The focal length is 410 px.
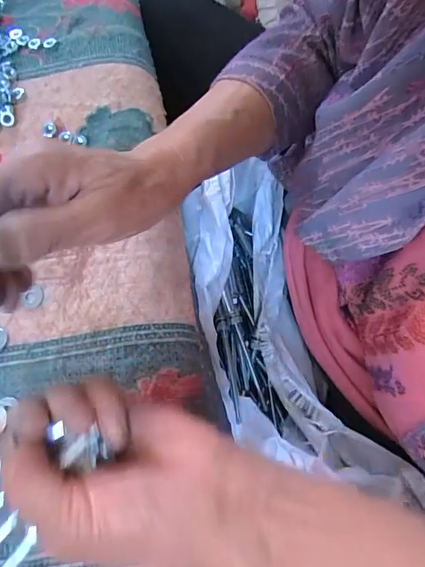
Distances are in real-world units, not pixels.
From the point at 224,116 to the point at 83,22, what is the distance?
0.817 feet

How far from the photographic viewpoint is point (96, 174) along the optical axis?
186 mm

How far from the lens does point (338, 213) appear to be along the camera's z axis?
259 millimetres

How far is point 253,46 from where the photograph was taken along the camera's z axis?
0.299 metres

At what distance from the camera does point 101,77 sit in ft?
1.207

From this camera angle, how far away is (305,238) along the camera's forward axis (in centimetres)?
29.6

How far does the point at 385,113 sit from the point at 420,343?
0.126 m

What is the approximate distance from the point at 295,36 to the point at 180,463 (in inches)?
11.40

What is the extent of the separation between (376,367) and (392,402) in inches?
0.88

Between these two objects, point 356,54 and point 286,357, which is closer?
point 356,54

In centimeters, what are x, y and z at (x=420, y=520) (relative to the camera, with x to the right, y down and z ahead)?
(10.8, 12.5, 24.6)

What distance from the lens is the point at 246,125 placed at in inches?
10.94

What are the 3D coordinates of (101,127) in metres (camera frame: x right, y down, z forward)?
(-0.103, -0.145, 0.353)

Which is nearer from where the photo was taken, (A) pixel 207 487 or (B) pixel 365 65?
(A) pixel 207 487

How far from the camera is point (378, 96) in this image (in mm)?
224

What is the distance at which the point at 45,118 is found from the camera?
35.7 cm

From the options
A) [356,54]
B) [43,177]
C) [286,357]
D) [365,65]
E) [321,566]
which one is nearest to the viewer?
[43,177]

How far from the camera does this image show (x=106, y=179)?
0.188m

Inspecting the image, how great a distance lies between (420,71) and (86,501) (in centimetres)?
25.3

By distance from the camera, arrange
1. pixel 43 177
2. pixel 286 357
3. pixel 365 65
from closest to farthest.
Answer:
pixel 43 177 → pixel 365 65 → pixel 286 357

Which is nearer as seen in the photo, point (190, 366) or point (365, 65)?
point (365, 65)

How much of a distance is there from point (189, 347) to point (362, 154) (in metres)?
0.178

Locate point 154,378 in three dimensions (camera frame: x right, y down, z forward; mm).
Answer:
(-42, 65, 287)
